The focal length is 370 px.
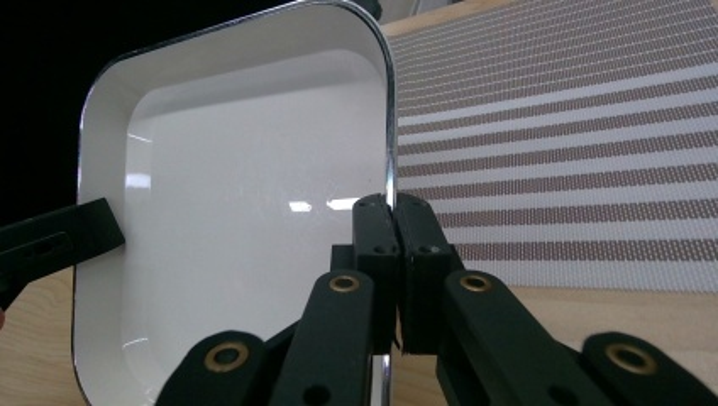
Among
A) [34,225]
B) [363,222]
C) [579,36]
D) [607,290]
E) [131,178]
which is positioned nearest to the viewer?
[363,222]

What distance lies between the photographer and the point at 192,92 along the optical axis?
185 millimetres

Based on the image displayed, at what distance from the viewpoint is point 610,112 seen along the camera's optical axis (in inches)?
8.93

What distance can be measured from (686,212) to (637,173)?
31 mm

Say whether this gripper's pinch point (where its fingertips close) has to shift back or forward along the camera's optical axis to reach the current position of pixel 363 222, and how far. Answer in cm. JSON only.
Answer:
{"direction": "back", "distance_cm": 2.2}

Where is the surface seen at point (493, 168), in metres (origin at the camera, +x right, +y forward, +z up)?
(0.088, 0.238, 0.023)

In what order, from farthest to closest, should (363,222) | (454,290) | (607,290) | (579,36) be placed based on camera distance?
1. (579,36)
2. (607,290)
3. (363,222)
4. (454,290)

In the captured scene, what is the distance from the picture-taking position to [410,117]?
0.307m

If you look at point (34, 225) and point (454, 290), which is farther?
point (34, 225)

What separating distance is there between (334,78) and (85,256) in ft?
0.422

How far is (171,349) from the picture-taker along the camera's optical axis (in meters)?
0.171

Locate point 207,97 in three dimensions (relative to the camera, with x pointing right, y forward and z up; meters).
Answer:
(-0.074, 0.182, 0.053)

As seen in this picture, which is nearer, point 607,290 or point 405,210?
point 405,210

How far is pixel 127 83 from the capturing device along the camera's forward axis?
0.612ft

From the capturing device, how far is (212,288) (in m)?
0.166

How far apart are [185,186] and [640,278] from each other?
0.715 ft

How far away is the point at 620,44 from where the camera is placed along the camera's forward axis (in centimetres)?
25.8

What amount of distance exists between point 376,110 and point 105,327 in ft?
0.522

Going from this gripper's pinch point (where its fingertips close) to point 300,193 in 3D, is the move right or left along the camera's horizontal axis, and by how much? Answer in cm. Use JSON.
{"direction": "left", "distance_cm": 3.3}

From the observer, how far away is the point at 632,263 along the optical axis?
171 millimetres

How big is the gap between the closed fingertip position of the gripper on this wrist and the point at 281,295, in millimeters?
61

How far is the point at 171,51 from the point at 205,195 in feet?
0.227

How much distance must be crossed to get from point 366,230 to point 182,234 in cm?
12.6

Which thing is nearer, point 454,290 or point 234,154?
point 454,290

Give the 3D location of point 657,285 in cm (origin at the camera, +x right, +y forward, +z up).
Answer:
(13.3, 16.1, -3.6)

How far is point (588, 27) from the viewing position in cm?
28.2

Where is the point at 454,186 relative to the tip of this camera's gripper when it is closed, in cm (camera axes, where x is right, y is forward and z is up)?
(5.5, 13.0, 2.0)
